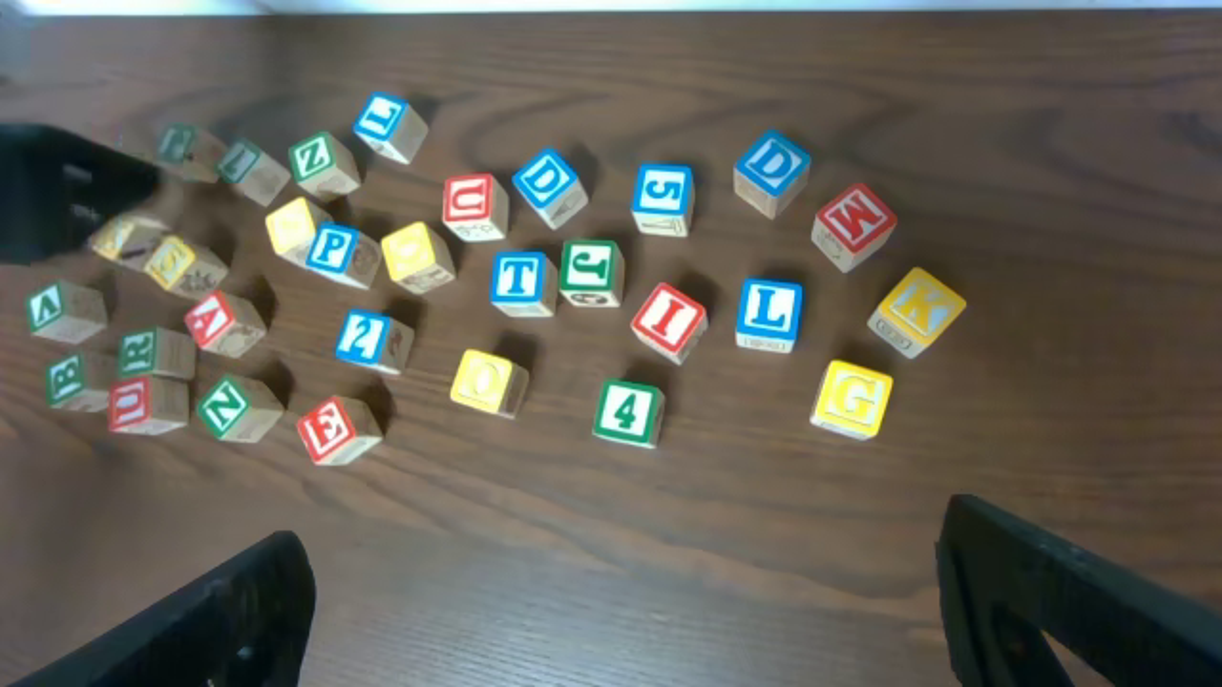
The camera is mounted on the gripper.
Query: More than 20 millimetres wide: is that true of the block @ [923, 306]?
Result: yes
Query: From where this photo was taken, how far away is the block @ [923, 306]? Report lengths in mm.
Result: 302 millimetres
